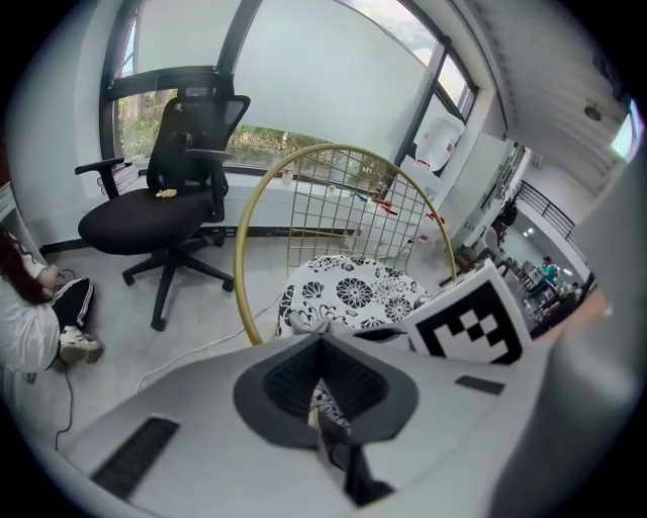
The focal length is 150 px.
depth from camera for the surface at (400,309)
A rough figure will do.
Around 36 centimeters.
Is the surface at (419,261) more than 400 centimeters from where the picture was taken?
No.
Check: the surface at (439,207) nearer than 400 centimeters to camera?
Yes.
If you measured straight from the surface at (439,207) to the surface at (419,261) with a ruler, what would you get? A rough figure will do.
Around 94 centimeters.
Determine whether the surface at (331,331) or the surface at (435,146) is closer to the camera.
The surface at (331,331).
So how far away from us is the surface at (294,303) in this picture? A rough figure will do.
Around 24 centimeters.
